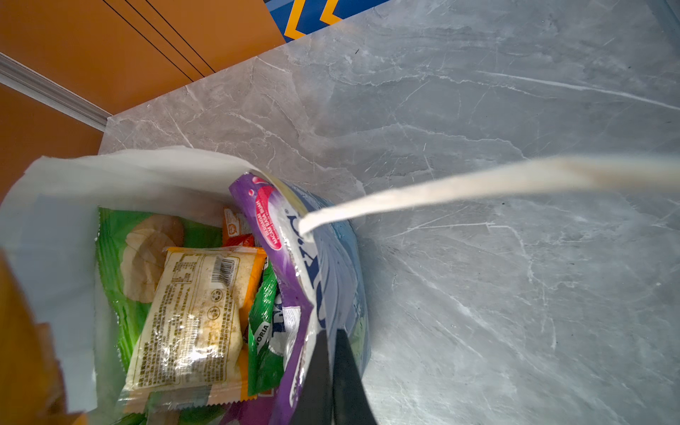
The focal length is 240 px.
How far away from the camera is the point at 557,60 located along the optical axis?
0.310 metres

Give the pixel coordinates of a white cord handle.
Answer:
[478,180]

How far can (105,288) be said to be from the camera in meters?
0.172

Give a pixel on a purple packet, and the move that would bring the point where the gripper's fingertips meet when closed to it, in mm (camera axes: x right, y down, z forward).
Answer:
(272,227), offset (-30, -40, 30)

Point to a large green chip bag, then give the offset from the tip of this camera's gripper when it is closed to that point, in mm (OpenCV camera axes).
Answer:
(125,250), offset (-155, -19, 87)

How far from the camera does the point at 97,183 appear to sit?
0.565 feet

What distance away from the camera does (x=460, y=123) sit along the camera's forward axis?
33.2 centimetres

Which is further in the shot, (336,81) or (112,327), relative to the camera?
(336,81)

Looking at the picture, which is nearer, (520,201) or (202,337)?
(202,337)

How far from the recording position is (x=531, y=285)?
0.258 metres

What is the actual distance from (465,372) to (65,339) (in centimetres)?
34.2

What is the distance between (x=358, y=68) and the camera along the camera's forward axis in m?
0.421

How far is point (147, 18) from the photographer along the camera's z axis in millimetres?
478

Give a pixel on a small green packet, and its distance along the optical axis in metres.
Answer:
[263, 331], 0.173 metres

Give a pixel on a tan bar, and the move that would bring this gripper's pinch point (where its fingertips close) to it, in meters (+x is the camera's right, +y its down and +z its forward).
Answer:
(191, 316), offset (-0.095, 0.021, 0.069)

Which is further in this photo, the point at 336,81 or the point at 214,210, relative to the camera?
the point at 336,81

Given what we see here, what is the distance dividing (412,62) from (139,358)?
1.517ft

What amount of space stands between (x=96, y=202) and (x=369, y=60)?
41.5cm

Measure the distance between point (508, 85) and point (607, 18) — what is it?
131mm

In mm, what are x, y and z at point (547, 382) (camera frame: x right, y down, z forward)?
(211, 162, 234)

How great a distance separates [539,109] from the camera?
302mm

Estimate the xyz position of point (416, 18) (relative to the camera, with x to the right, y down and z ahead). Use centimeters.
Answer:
(14.4, -29.8, 40.7)
